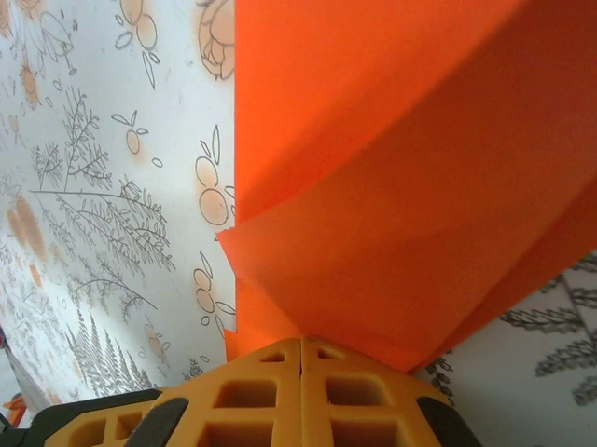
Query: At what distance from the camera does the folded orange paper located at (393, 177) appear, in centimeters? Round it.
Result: About 6 centimeters.
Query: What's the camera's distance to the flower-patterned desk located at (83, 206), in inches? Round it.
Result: About 7 inches from the camera.
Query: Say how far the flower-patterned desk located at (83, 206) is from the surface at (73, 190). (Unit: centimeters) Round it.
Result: It comes to 1 centimeter.
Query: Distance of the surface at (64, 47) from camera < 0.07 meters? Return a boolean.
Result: false
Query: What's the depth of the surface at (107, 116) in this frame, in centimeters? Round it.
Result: The camera is 13 centimeters from the surface at (107, 116).
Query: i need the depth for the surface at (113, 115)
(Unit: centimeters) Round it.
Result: It's roughly 13 centimeters from the lens.
